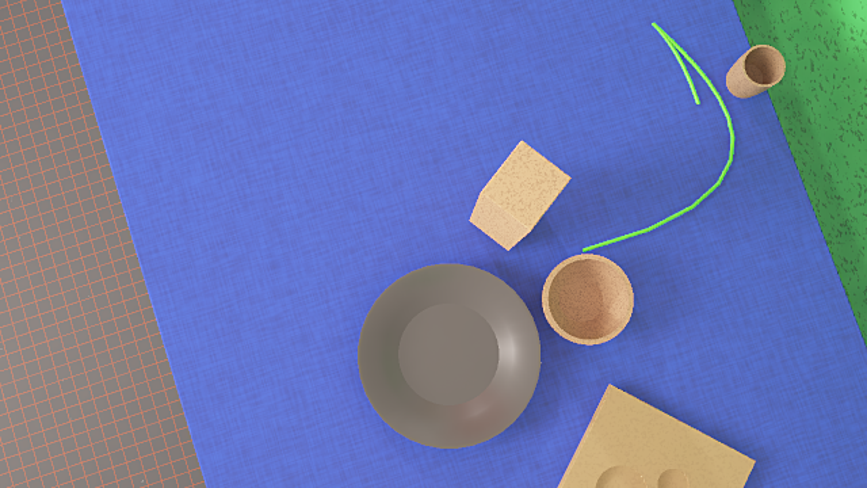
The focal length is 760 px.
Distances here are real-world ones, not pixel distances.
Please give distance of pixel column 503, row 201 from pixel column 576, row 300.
19.2 centimetres

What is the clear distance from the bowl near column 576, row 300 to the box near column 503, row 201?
4.2 centimetres

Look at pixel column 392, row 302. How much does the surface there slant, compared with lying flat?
30°

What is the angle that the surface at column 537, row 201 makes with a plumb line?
90°

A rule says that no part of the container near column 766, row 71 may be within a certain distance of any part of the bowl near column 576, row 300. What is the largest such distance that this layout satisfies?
20.6 centimetres

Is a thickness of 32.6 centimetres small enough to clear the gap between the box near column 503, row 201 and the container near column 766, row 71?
no

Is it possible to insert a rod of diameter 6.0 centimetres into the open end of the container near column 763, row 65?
no

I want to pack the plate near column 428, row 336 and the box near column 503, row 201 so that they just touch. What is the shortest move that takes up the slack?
2.9 centimetres

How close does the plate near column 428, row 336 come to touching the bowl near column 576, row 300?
1.1 centimetres

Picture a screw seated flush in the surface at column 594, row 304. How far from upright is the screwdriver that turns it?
1°

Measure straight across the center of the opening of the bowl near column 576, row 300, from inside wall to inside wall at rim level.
7.2 centimetres

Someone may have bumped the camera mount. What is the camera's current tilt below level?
84°

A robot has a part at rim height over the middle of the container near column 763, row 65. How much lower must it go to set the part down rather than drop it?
3.8 centimetres

